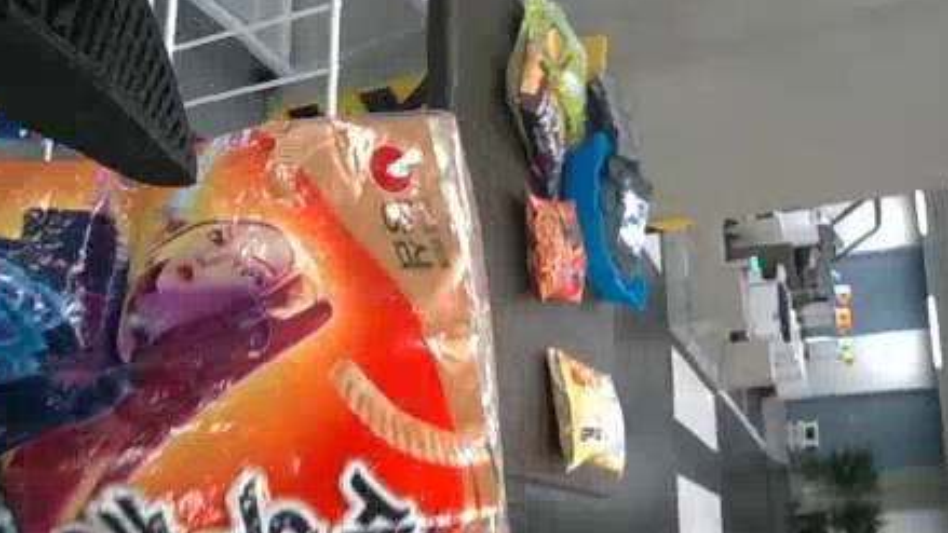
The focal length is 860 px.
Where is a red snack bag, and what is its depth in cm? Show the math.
Location: (556, 236)
Edges: (555, 202), (560, 299)
Span in the image = √((560 − 555)² + (299 − 202)²) = 97 px
Real span ≈ 15.1 cm
Distance = focal length × real span ÷ span in the image = 860 × 15.1 ÷ 97 = 133.9 cm
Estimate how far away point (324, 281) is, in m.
0.211
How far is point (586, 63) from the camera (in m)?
1.480
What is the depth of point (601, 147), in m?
1.446
